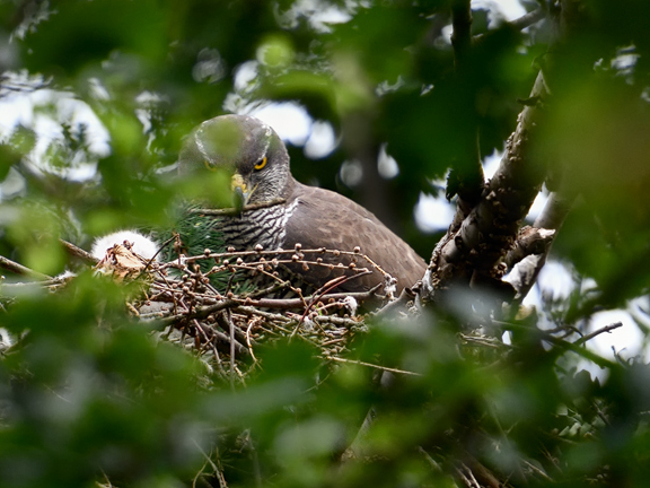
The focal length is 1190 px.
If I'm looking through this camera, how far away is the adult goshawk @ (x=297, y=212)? ~1695 mm
